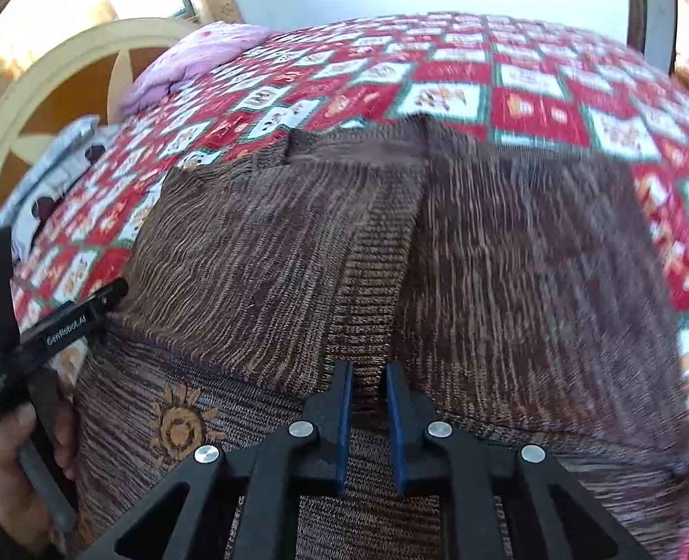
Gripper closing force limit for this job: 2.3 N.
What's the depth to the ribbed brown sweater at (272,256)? approximately 16.0 centimeters
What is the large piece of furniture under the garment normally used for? Sleeping
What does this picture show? A brown knitted garment lies partly folded on a bed with a red and white checked cover, with black gripper jaws reaching toward it.
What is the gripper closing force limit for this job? The gripper closing force limit is 2.3 N.
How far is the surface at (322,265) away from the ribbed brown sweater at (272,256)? approximately 3.2 centimeters
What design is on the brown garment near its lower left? A sun-like shape
